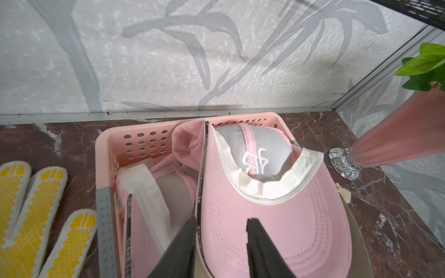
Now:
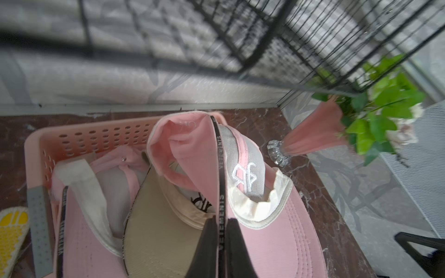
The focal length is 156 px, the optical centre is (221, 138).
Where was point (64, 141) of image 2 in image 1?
[127, 143]
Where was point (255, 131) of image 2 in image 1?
[312, 137]
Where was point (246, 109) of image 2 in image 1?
[298, 113]
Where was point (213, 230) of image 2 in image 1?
on the gripper
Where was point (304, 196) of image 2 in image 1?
[387, 221]
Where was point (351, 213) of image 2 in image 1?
out of view
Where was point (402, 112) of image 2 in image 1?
out of view
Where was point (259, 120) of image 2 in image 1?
[314, 125]
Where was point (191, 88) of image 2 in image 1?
[240, 92]
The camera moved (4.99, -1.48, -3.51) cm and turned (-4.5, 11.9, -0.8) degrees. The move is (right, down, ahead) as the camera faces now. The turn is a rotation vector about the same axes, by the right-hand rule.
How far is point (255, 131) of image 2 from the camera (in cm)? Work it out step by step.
Same point in image 1: (312, 137)
Lens distortion: small
Corrected for the turn = (312, 137) rotated by (4.5, -11.9, 0.8) degrees = (273, 126)
Disparity in x = 273 - 255 = 18 px
Pixels from centre = 273 - 221 = 52 px
Depth = (focal length × move right - pixels from centre × move ahead) / disparity = (156 × 4.99 - 52 × (-3.51)) / 18 = (778.44 - (-182.52)) / 18 = 960.96 / 18 = 53.4 cm
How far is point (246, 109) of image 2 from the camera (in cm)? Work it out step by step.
Same point in image 1: (298, 113)
Lens distortion: small
Corrected for the turn = (298, 113) rotated by (4.5, -11.9, 0.8) degrees = (262, 103)
Disparity in x = 262 - 246 = 16 px
Pixels from centre = 262 - 221 = 41 px
Depth = (focal length × move right - pixels from centre × move ahead) / disparity = (156 × 4.99 - 41 × (-3.51)) / 16 = (778.44 - (-143.91)) / 16 = 922.35 / 16 = 57.6 cm
